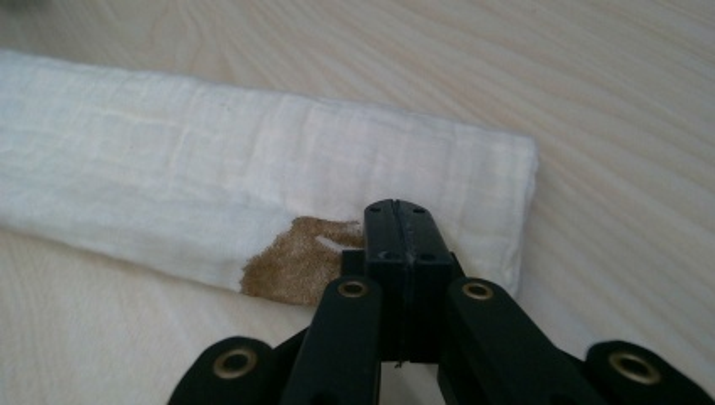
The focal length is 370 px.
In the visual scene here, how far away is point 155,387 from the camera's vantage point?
103mm

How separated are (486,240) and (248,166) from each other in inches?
3.02

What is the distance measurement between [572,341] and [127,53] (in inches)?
8.61

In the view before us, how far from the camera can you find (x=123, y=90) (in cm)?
15.5

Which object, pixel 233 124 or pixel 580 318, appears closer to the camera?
pixel 580 318

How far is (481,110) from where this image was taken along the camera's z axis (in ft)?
0.477

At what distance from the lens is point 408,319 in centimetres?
7.6

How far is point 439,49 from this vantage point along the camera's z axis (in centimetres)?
16.4

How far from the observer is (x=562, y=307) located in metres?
0.107

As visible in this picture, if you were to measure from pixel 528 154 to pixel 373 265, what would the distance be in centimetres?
6.6

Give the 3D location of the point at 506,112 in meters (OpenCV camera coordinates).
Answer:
(0.059, -0.036, 0.144)

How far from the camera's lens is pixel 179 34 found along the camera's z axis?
0.181 metres

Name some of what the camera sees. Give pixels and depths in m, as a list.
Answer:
- brown stain [294, 260]: 0.093 m
- cloth [211, 184]: 0.116 m

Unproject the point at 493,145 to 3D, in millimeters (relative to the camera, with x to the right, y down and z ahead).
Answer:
(41, -17, 111)

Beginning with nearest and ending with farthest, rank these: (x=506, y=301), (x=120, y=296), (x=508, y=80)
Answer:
(x=506, y=301), (x=120, y=296), (x=508, y=80)

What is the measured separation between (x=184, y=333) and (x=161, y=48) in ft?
0.459

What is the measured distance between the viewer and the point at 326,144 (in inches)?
4.75

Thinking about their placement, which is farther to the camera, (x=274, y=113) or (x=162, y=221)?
(x=274, y=113)
